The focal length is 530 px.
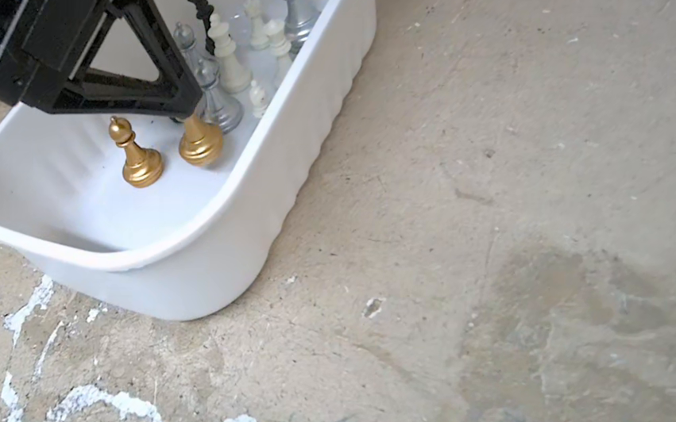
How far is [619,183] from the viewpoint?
0.249m

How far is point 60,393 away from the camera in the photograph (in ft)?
0.741

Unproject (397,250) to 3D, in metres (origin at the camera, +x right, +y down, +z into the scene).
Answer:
(0.022, 0.016, 0.246)

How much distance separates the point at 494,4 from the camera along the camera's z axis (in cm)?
33.7

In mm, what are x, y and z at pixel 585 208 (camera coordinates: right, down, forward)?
(90, 0, 244)

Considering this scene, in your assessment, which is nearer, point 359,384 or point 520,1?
point 359,384

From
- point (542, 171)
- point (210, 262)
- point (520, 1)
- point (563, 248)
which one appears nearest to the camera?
point (210, 262)

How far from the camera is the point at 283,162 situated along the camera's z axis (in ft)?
0.784

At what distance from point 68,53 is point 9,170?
12.6 centimetres

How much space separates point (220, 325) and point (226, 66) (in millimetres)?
160

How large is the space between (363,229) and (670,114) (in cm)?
12.6

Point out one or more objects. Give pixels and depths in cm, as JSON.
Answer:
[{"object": "storage box", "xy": [248, 260], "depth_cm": 22.8}]

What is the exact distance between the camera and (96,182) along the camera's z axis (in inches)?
12.17

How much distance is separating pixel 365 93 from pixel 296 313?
131mm

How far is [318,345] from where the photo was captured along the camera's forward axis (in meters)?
0.223

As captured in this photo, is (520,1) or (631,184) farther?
(520,1)

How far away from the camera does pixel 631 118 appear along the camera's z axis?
0.268m

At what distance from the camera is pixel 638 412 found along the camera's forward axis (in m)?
0.195
